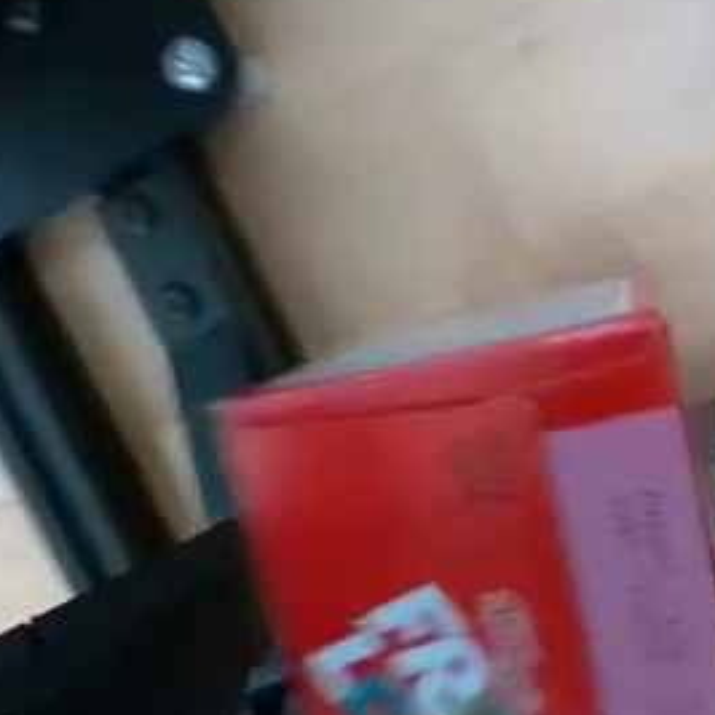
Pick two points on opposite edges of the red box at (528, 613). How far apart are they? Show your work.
Real span ≈ 4.2 cm
Endpoints: (286, 663), (713, 575)
Apparent span = √((713 − 286)² + (663 − 575)²) = 436 px
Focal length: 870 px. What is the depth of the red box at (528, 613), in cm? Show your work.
Depth = focal length × real span / apparent span = 870 × 4.2 / 436 = 8.4 cm
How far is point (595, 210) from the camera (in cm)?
18.9
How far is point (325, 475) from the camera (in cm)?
8.1
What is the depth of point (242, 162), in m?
0.201
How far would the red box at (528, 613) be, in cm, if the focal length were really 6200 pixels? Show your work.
Depth = focal length × real span / apparent span = 6200 × 4.2 / 436 = 59.7 cm
